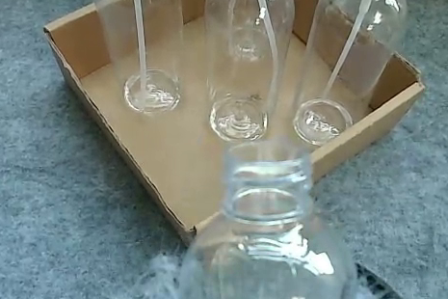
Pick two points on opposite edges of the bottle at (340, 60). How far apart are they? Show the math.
Physical span ~ 3.7 cm
Opposite edges: (307, 52), (382, 71)
Span in pixels = sqrt((382 - 307)**2 + (71 - 52)**2) = 77 px
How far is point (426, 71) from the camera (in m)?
0.297
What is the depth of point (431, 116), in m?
0.282
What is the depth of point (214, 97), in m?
0.263
